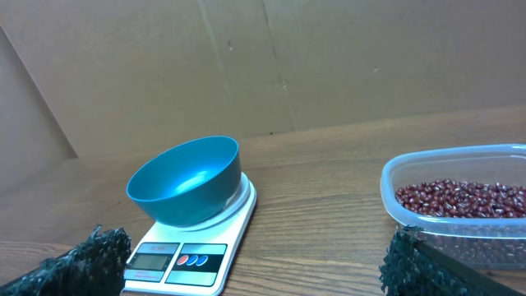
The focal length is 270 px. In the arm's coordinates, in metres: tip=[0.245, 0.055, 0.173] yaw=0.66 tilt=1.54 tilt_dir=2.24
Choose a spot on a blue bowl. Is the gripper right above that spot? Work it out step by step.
Blue bowl: at (163, 182)
Going straight down, the gripper lands: below the picture
Error right in the picture ≈ -0.204 m
Error up in the picture ≈ 0.297 m
Picture right, in the arm's axes = (cos(yaw), sin(yaw)) = (cos(0.66), sin(0.66)) = (0.790, 0.613)
Picture up, in the arm's axes = (-sin(yaw), cos(yaw)) = (-0.613, 0.790)
Move = error right × picture right + error up × picture up = -0.204 × (0.790, 0.613) + 0.297 × (-0.613, 0.790) = (-0.343, 0.110) m
Target = tip + move = (0.245, 0.055) + (-0.343, 0.110) = (-0.098, 0.165) m
Length of the move = √((-0.343)² + 0.110²) = 0.360 m
Lined up (within 0.02 m)? 0.360 ≥ 0.02, so no
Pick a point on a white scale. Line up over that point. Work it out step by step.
White scale: at (179, 261)
Going straight down, the gripper lands: below the picture
Error right in the picture ≈ -0.152 m
Error up in the picture ≈ 0.165 m
Picture right, in the arm's axes = (cos(yaw), sin(yaw)) = (cos(0.66), sin(0.66)) = (0.790, 0.613)
Picture up, in the arm's axes = (-sin(yaw), cos(yaw)) = (-0.613, 0.790)
Move = error right × picture right + error up × picture up = -0.152 × (0.790, 0.613) + 0.165 × (-0.613, 0.790) = (-0.221, 0.037) m
Target = tip + move = (0.245, 0.055) + (-0.221, 0.037) = (0.024, 0.092) m
Length of the move = √((-0.221)² + 0.037²) = 0.224 m
Already lined up (within 0.02 m)? 0.224 ≥ 0.02, so no
